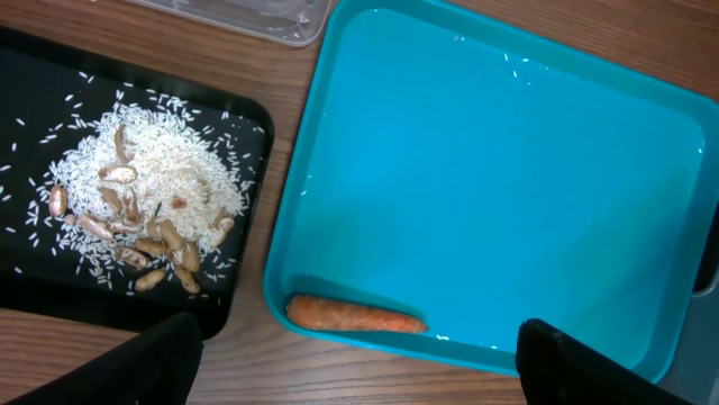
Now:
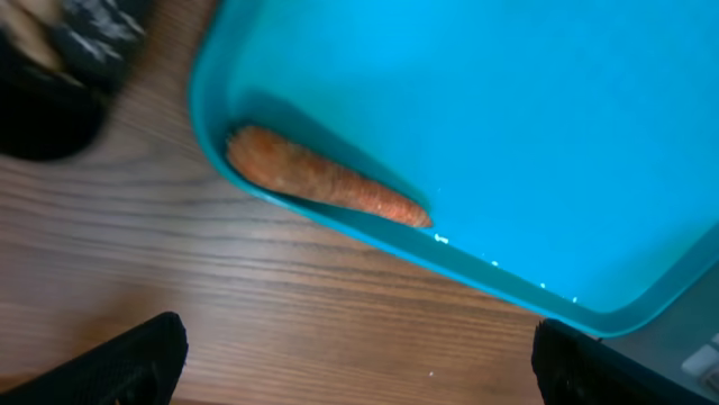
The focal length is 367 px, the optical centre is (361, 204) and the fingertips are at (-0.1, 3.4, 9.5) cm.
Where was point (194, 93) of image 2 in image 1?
[264, 285]
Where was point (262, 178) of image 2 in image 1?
[308, 323]
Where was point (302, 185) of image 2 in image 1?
[332, 321]
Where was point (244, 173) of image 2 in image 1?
[298, 323]
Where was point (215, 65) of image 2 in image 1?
[273, 268]
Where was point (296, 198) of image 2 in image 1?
[330, 331]
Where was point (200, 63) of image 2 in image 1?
[265, 269]
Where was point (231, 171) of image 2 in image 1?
[291, 324]
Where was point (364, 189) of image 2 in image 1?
[371, 315]
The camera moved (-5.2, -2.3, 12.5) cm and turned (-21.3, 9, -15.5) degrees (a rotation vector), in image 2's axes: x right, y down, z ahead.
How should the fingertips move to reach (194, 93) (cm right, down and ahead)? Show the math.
Same point in image 1: (264, 285)
Lens distortion: small, but the point shifts too little to triangulate reliably
Estimated depth ≈ 16.1 cm
Right of the camera = (x − centre x) × depth / focal length = (194 − 361) × 16.1 / 367 = -7.3 cm
Down from the camera = (y − centre y) × depth / focal length = (93 − 204) × 16.1 / 367 = -4.9 cm
From the fingertips = (right, down, depth) − fingertips = (-7.3, -4.9, 16.1) − (-0.1, 3.4, 9.5) = (-7.2, -8.3, 6.6) cm
Would closing now pinch that exact spot? no
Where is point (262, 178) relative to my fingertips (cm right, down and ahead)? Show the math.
Same point in image 1: (308, 323)
Lens distortion: small
With the camera's turn undone = (308, 323) rotated by (21.3, -9, 15.5) degrees = (239, 160)
Parallax in x = 239 − 262 = -23 px
Pixels from centre = 239 − 361 = -122 px
Depth = (focal length × move right − pixels from centre × move ahead) / parallax = (367 × (-5.2) − (-122) × 12.5) / (-23) = (-1908.4 − (-1525)) / (-23) = -383.4 / (-23) = 16.7 cm
Right of the camera = (x − centre x) × depth / focal length = (262 − 361) × 16.7 / 367 = -4.5 cm
Down from the camera = (y − centre y) × depth / focal length = (178 − 204) × 16.7 / 367 = -1.2 cm
From the fingertips = (right, down, depth) − fingertips = (-4.5, -1.2, 16.7) − (-0.1, 3.4, 9.5) = (-4.4, -4.6, 7.2) cm
Would closing now pinch that exact spot? no
